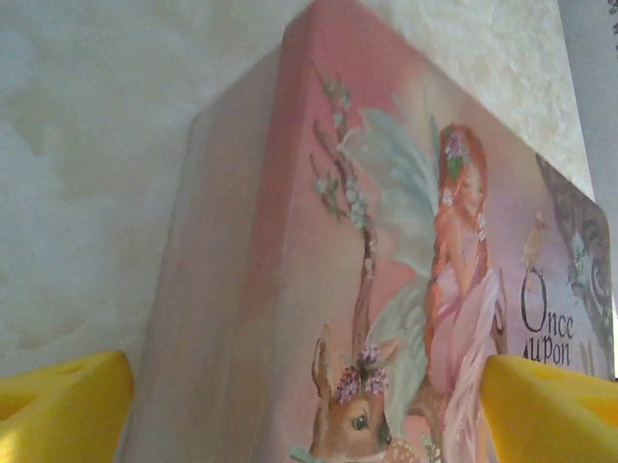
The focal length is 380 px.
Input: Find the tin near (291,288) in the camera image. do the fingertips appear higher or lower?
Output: Lower.
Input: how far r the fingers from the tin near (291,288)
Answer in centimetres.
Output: About 2.6 centimetres.
